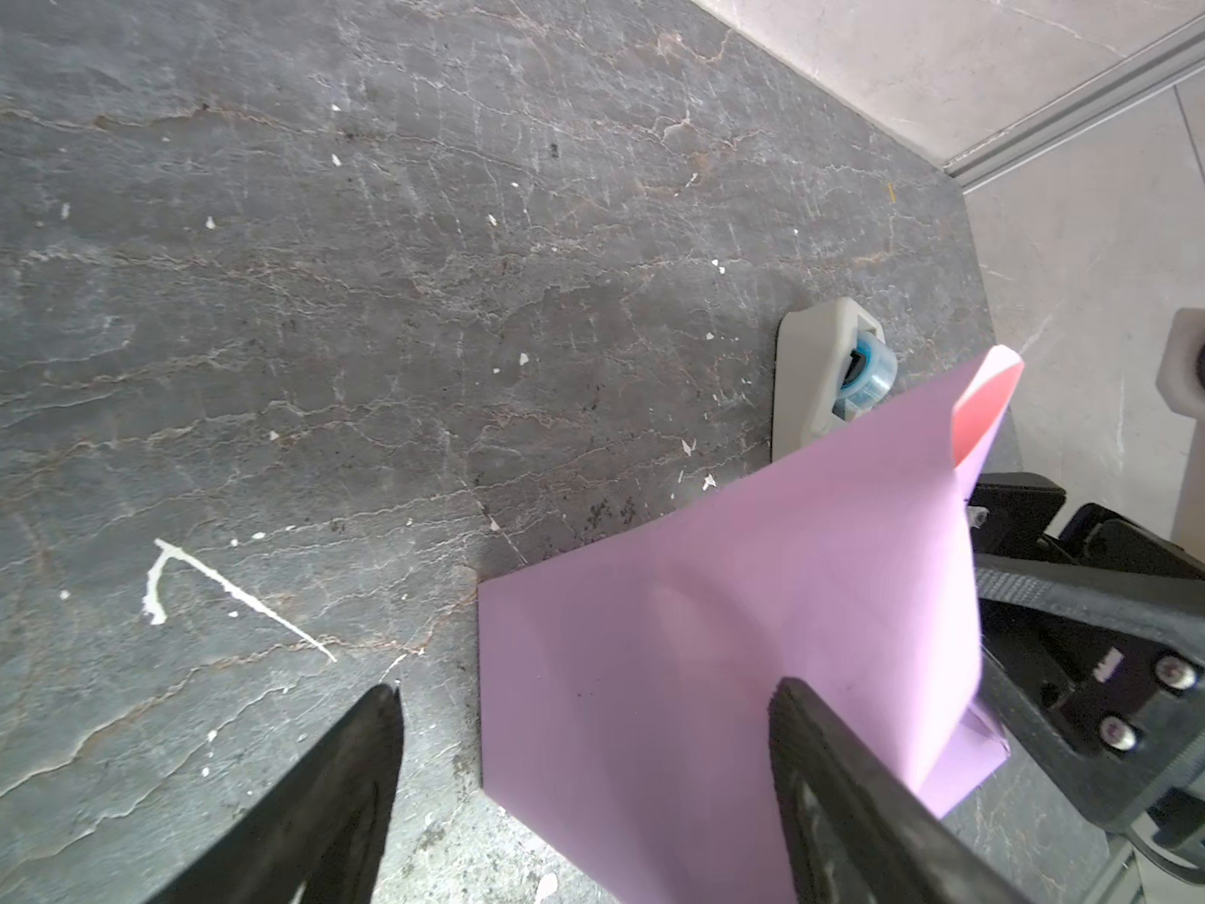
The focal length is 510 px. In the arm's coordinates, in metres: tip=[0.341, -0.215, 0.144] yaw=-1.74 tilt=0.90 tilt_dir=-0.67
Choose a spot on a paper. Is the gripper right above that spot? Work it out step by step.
Paper: pixel (642, 642)
Going straight down, the gripper lands at: (410, 653)
Gap right in the picture ≈ 0.029 m
Gap up in the picture ≈ 0.011 m
Picture right, in the arm's axes = (cos(yaw), sin(yaw)) = (cos(-1.74), sin(-1.74)) = (-0.168, -0.986)
Picture up, in the arm's axes = (-sin(yaw), cos(yaw)) = (0.986, -0.168)
Move = gap right × picture right + gap up × picture up = 0.029 × (-0.168, -0.986) + 0.011 × (0.986, -0.168) = (0.006, -0.030) m
New position = tip + move = (0.341, -0.215) + (0.006, -0.030) = (0.347, -0.245) m
Distance to move = √(0.006² + (-0.030)²) = 0.031 m
Lined up (within 0.02 m)? 0.031 ≥ 0.02, so no
